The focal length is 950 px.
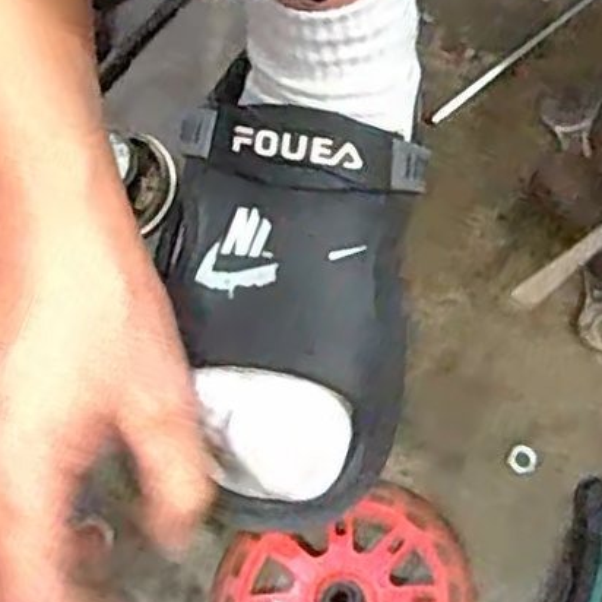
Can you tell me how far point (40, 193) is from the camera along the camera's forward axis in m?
0.31

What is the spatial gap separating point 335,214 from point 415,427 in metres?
0.11

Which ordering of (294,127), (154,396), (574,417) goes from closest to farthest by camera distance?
(154,396)
(294,127)
(574,417)

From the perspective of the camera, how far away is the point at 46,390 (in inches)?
11.91

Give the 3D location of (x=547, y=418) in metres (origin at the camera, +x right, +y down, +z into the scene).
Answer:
(0.112, 0.053, 0.425)

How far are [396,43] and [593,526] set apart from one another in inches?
8.42

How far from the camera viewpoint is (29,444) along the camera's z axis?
0.983 feet

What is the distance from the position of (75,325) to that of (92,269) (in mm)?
19

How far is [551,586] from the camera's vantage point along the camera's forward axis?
0.40 m

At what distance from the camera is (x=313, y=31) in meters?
0.36

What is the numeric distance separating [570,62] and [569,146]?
5.6 centimetres

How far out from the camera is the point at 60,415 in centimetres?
30.3

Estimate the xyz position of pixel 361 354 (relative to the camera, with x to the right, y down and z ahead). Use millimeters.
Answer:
(25, 22, 385)

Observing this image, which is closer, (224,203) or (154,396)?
(154,396)

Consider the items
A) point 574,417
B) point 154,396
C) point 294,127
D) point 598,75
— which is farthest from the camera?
point 598,75

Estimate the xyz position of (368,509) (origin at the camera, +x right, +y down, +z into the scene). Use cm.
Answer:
(2.9, 8.7, 39.6)

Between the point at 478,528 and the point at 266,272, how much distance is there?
0.14m

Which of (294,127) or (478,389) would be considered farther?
(478,389)

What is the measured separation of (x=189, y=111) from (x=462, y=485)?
25.6cm

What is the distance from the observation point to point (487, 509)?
1.355ft

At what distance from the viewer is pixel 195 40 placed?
1.764ft

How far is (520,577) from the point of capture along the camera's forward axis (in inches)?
15.69
